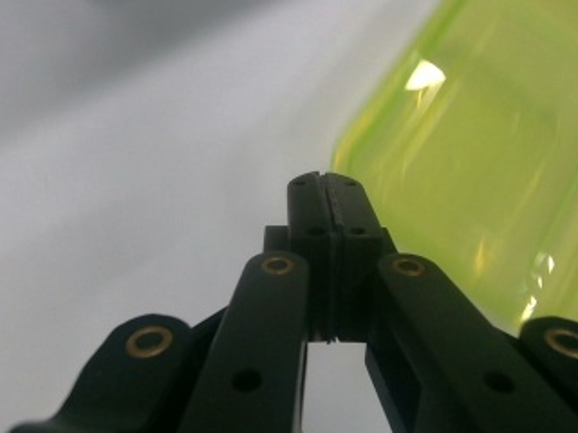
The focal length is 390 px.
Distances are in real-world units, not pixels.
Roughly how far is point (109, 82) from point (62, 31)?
0.03 metres

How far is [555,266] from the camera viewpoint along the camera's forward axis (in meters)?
0.19

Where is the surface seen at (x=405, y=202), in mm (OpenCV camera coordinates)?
(56, -7, 188)

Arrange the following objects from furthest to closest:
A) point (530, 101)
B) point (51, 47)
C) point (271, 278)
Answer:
1. point (530, 101)
2. point (51, 47)
3. point (271, 278)

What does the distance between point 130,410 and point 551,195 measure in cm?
22.0

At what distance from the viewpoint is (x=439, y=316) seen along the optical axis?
0.211ft

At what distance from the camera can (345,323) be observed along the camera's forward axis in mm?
88

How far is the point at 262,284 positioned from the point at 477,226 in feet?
0.50

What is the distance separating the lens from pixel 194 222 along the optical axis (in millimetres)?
172

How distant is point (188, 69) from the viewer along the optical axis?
0.613ft

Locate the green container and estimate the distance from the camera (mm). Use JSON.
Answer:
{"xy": [508, 163], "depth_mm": 201}

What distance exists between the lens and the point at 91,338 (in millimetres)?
156

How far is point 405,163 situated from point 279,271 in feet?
0.44

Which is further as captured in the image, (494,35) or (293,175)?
(494,35)

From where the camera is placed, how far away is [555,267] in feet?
0.63

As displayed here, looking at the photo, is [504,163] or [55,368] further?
[504,163]

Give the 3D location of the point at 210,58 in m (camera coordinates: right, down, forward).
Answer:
(-0.038, -0.076, 0.189)

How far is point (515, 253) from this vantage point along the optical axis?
0.625ft
